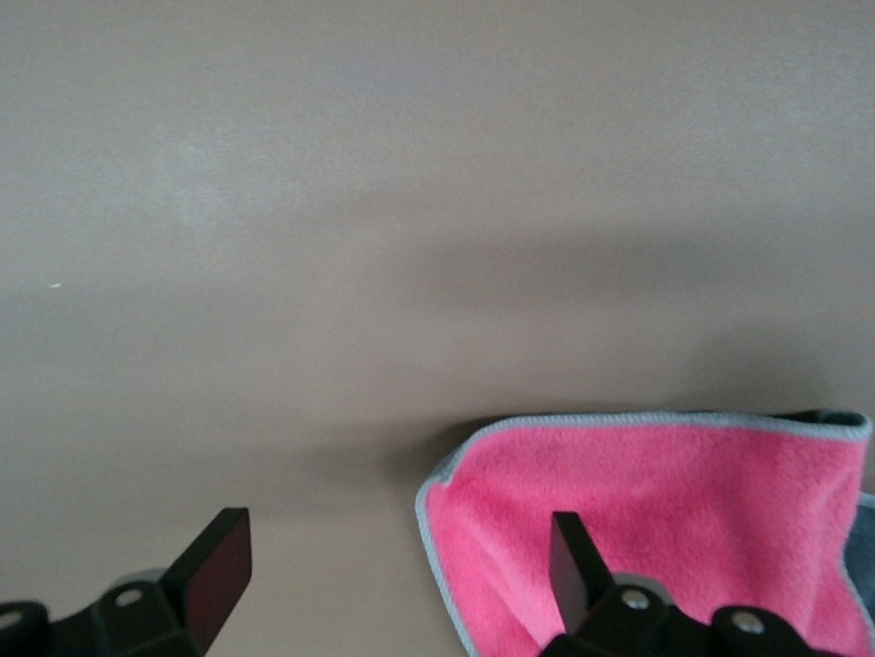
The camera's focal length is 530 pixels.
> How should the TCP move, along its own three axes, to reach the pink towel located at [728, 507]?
Right: 135 mm, down: 24 mm, forward: 59 mm.
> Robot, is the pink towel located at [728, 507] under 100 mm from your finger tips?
No.
